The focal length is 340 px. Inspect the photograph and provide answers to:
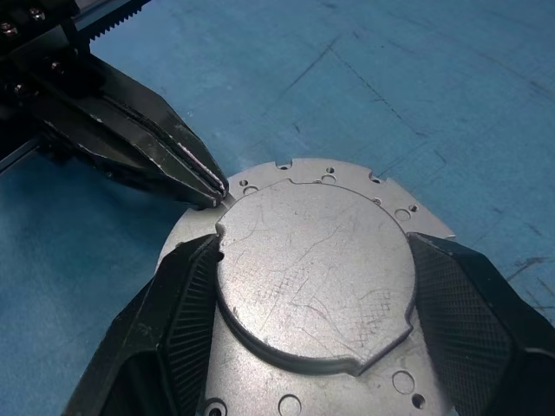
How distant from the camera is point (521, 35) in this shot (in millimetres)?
213

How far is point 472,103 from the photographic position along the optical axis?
0.593 ft

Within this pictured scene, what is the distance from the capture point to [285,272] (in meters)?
0.095

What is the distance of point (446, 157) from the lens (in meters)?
0.163

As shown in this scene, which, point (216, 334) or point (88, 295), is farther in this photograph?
point (88, 295)

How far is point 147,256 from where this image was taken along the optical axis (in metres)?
0.136

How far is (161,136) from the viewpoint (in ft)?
0.369

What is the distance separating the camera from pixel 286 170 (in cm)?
12.5

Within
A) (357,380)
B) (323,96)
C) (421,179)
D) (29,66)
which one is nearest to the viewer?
(357,380)

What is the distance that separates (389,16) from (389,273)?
21.5cm

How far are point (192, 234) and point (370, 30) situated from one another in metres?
0.197

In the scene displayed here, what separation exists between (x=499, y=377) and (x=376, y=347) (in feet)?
0.083

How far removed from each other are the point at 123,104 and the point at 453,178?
0.141 meters

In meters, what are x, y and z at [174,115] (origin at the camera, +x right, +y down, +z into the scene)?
(-0.034, -0.032, 0.118)

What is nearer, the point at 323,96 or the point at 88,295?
the point at 88,295

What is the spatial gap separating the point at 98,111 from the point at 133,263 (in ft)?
0.195

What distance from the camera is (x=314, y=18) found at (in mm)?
237

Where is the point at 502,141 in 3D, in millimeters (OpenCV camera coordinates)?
(112, -33, 165)

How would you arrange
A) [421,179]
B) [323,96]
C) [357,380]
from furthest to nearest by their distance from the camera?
[323,96] > [421,179] > [357,380]

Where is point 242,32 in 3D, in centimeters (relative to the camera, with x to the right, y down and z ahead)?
(-2.1, -12.0, 23.0)

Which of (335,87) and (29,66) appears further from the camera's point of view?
(335,87)

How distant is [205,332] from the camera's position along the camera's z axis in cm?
8.3

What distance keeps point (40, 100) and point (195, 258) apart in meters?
0.080
